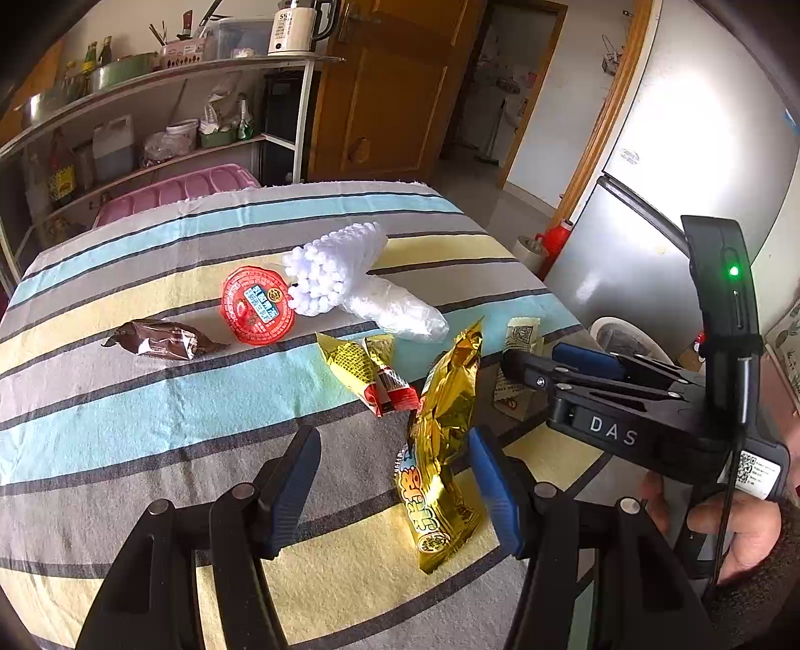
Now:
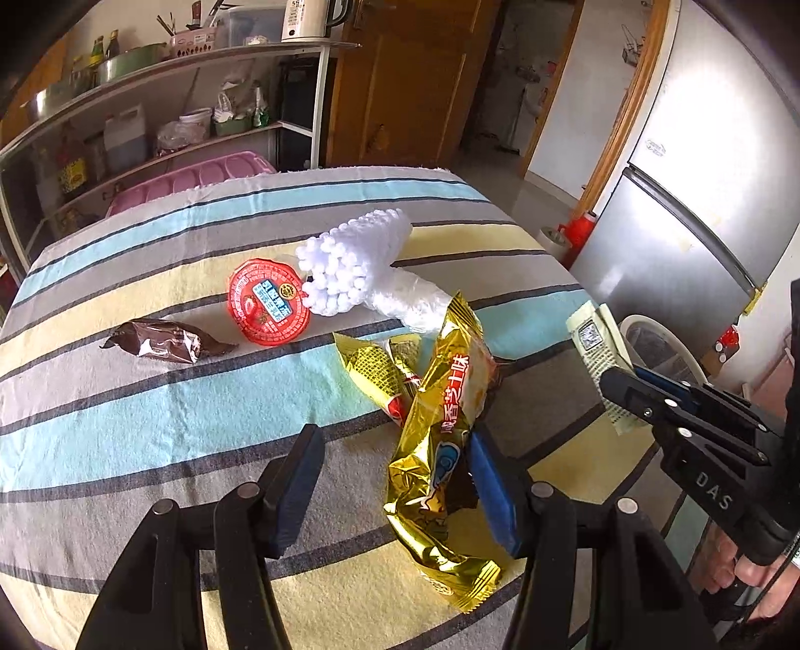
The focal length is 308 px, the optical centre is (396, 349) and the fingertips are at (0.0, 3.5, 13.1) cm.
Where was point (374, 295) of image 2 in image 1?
[352, 299]
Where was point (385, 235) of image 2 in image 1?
[362, 246]
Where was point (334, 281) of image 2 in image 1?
[316, 286]
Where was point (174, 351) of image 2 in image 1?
[172, 349]
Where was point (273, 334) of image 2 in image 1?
[261, 334]
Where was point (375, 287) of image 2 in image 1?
[352, 292]
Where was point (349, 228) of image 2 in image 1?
[329, 240]
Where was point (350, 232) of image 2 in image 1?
[330, 243]
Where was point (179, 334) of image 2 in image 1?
[177, 333]
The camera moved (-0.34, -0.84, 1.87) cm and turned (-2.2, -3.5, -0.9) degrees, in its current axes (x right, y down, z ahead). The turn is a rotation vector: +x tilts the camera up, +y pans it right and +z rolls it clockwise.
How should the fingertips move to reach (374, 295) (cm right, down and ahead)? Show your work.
Same point in image 1: (352, 299)
Lens distortion: small
With the camera's turn undone = (352, 299) rotated by (2.2, 3.5, 0.9) degrees = (372, 287)
Parallax in y = 287 - 295 = -8 px, too small to triangulate
Depth by eye ≈ 16.3 cm
Right of the camera = (x - centre x) × depth / focal length = (374 - 396) × 16.3 / 308 = -1.2 cm
Down from the camera = (y - centre y) × depth / focal length = (295 - 349) × 16.3 / 308 = -2.9 cm
Offset = (right, down, depth) - fingertips = (-1.2, -2.9, 16.3) - (0.0, 3.5, 13.1) = (-1.2, -6.4, 3.2) cm
If I closed now, would that point be between the fingertips? no
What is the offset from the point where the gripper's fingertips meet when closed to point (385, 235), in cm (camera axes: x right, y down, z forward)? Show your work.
Same point in image 1: (362, 246)
Lens distortion: small
With the camera's turn undone = (362, 246) rotated by (2.2, 3.5, 0.9) degrees = (382, 233)
Parallax in x = 382 - 385 = -3 px, too small to triangulate
Depth by eye ≈ 16.2 cm
Right of the camera ≈ -0.6 cm
Down from the camera ≈ -6.3 cm
Offset = (right, down, depth) - fingertips = (-0.6, -6.3, 16.2) - (0.0, 3.5, 13.1) = (-0.6, -9.8, 3.1) cm
If I closed now, would that point be between the fingertips? no
